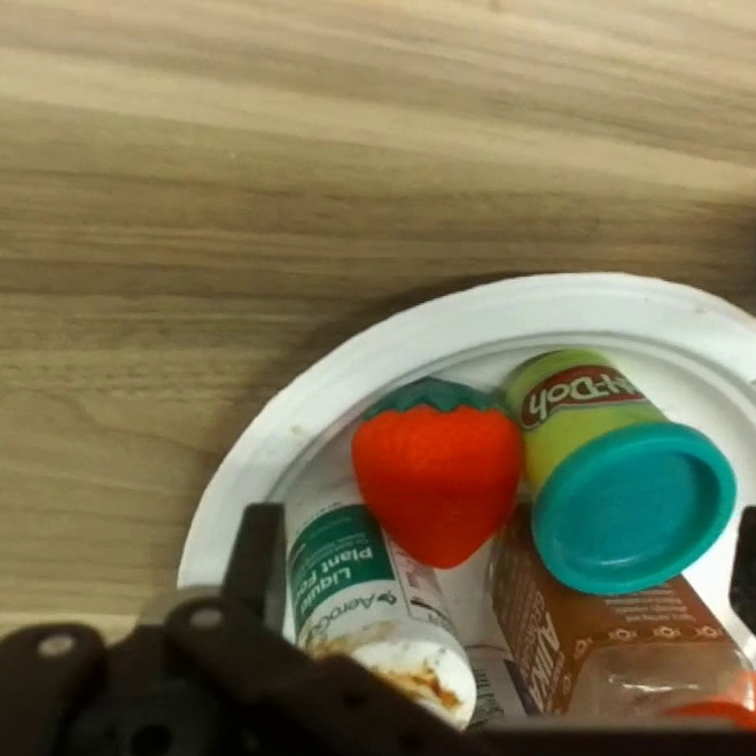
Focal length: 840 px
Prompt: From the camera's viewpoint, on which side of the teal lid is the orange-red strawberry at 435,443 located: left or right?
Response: Left

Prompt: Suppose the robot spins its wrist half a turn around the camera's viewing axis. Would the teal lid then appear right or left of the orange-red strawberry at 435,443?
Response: Left

